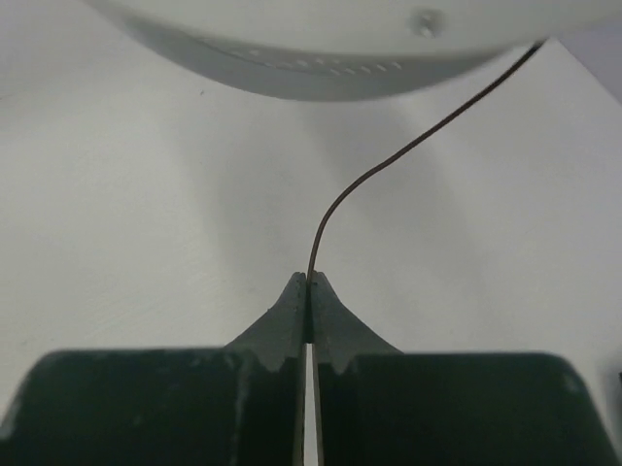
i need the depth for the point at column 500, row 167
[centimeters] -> ~39.3 centimeters
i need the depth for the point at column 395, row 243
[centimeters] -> ~35.6 centimeters
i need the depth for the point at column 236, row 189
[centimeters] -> ~36.9 centimeters
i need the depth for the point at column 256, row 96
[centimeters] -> ~41.1 centimeters
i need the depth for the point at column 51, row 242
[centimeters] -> ~34.1 centimeters
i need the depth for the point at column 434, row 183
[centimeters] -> ~38.2 centimeters
